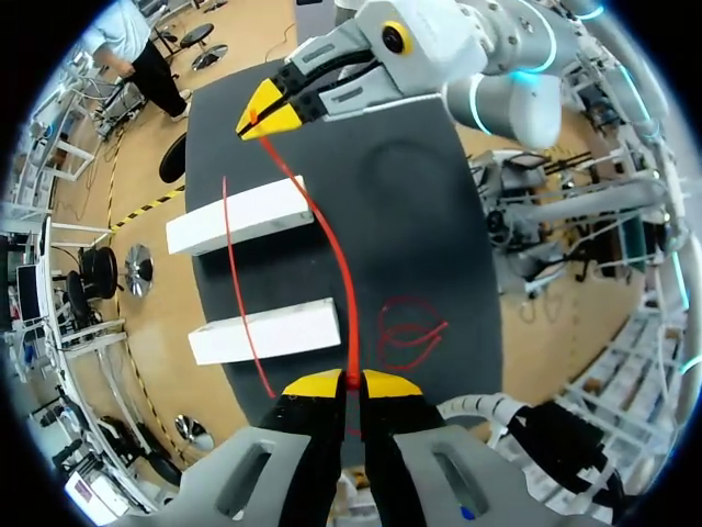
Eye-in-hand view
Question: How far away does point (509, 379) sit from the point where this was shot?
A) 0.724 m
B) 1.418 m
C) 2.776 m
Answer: B)

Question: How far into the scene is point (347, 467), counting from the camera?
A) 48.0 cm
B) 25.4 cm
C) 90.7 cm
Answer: A)

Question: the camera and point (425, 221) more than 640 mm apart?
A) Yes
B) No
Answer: B)

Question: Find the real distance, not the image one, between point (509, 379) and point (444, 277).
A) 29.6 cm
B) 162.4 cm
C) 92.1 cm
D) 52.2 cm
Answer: B)

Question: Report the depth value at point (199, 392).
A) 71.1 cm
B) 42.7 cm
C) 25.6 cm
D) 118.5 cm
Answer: D)

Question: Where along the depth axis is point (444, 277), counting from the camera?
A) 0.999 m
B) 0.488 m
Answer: B)

